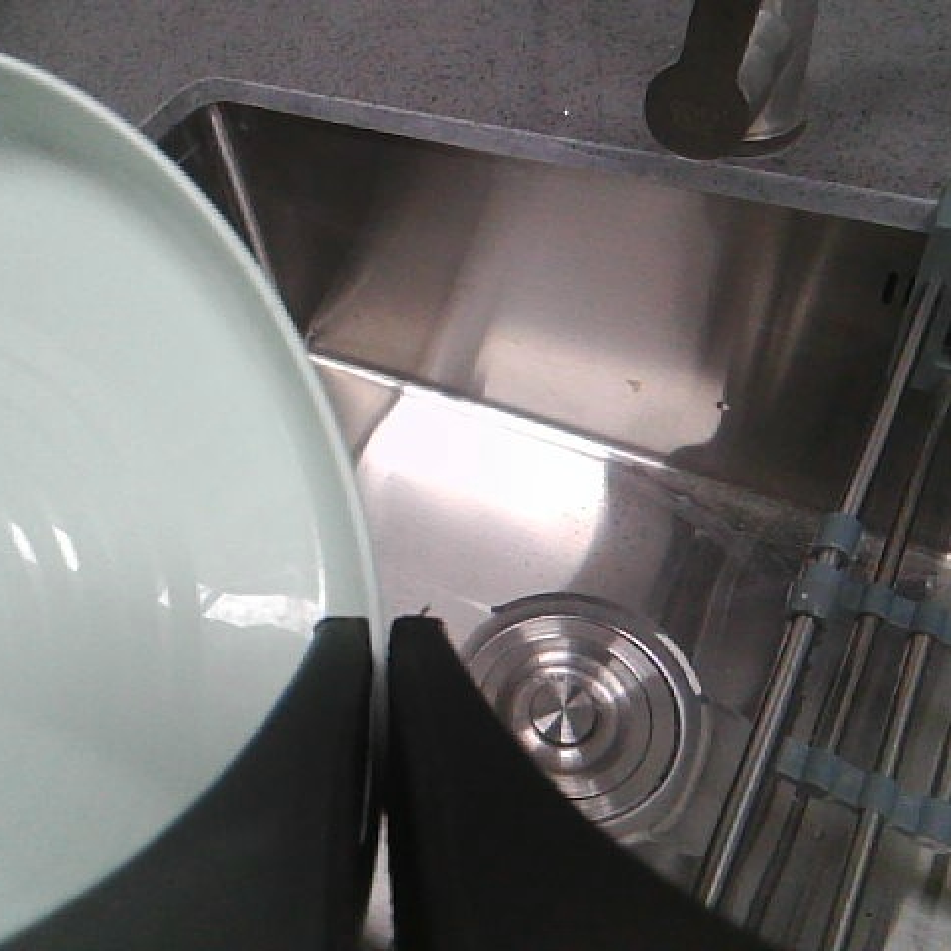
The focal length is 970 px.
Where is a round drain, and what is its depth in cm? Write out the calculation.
Position in the image: (593, 692)
Edges: (516, 602), (683, 793)
Span in the image = √((683 − 516)² + (793 − 602)²) = 254 px
True span ≈ 12.8 cm
Depth = focal length × true span ÷ span in the image = 970 × 12.8 ÷ 254 = 48.9 cm
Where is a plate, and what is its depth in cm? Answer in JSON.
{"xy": [56, 524], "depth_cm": 15.4}
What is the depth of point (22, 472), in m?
0.16
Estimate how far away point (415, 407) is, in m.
0.64
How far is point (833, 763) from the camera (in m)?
0.32
